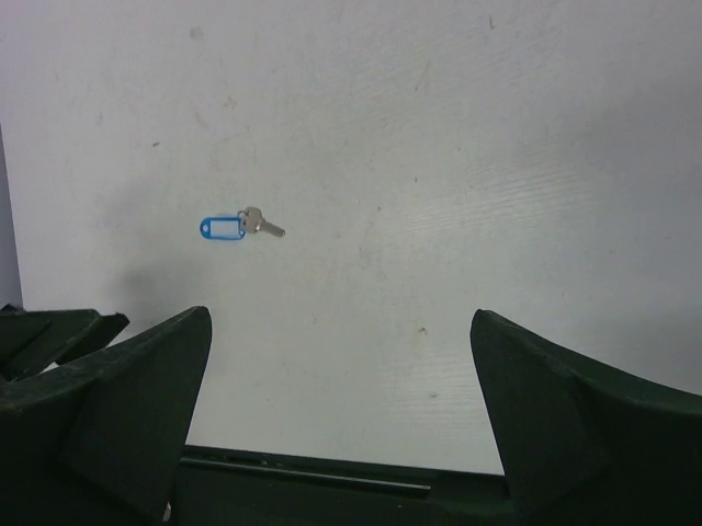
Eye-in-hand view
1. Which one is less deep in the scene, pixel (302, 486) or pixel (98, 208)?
Between pixel (302, 486) and pixel (98, 208), the lens is nearest to pixel (302, 486).
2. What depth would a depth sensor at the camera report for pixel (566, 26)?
From the viewpoint of this photo, pixel (566, 26) is 26.9 centimeters away.
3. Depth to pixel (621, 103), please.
The estimated depth of pixel (621, 103) from the camera is 25.5 centimeters.
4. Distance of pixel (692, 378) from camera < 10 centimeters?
No
